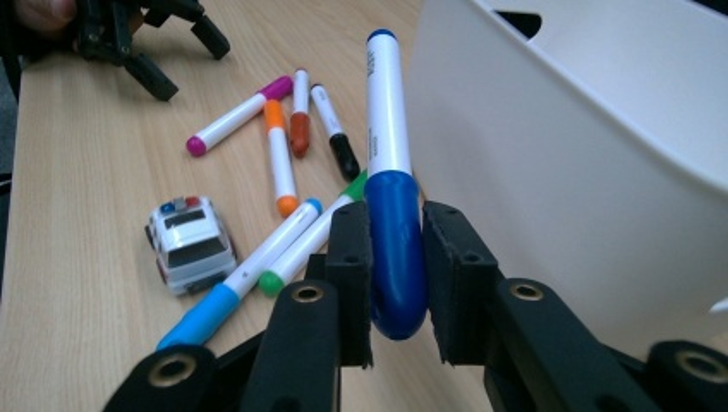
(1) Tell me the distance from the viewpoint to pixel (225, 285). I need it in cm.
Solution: That's 20.6cm.
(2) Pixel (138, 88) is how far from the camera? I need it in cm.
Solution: Its depth is about 34.5cm.
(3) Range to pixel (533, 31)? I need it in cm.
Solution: 32.3cm, roughly.
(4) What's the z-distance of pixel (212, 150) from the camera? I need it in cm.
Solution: About 30.3cm.
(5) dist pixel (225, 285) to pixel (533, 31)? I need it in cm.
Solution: ~32.0cm
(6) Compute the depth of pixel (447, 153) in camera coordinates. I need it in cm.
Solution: About 24.4cm from the camera.
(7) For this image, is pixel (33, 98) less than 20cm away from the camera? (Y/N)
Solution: N
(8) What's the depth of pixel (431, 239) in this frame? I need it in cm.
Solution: I'd estimate 9.4cm.
